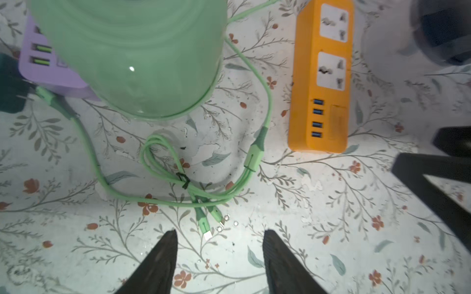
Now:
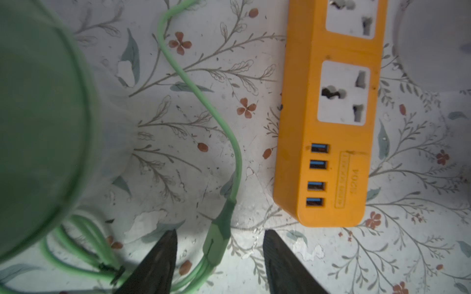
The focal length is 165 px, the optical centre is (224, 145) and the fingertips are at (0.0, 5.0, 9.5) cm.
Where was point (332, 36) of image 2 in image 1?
[323, 39]
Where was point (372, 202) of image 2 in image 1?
[353, 154]
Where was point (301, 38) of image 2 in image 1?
[305, 40]
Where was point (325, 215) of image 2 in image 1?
[323, 143]
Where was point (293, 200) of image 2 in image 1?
[303, 134]
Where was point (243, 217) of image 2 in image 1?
[268, 155]
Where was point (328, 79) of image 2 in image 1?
[322, 62]
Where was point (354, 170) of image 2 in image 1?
[339, 117]
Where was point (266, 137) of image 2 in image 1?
[282, 102]
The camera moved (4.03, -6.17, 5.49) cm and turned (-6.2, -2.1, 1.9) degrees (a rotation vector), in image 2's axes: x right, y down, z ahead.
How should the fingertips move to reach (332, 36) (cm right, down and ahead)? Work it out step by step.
Same point in image 1: (323, 39)
Lens distortion: small, but non-square pixels can throw off triangulation
Depth ≈ 9.3 cm
Right of the camera ≈ 6.2 cm
Down from the camera ≈ -5.8 cm
From the fingertips = (right, down, depth) − fingertips = (6.2, -5.8, 9.3) − (0.0, 5.0, 9.5) = (6.2, -10.8, -0.2) cm
Between the fingers? no
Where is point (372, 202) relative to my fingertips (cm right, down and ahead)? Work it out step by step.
Same point in image 1: (353, 154)
Lens distortion: small
Corrected for the turn = (353, 154) rotated by (6.2, 2.1, -1.9) degrees = (363, 132)
Disparity in y = 132 − 202 = -70 px
Pixels from centre = 132 − 145 = -13 px
Depth = (focal length × move down − pixels from centre × move ahead) ÷ disparity = (165 × (-6.17) − (-13) × 5.49) ÷ (-70) = (-1018.05 − (-71.37)) ÷ (-70) = -946.68 ÷ (-70) = 13.5 cm
Right of the camera ≈ 12.2 cm
Down from the camera ≈ 4.4 cm
From the fingertips = (right, down, depth) − fingertips = (12.2, 4.4, 13.5) − (0.0, 5.0, 9.5) = (12.2, -0.6, 4.0) cm
Between the fingers? no
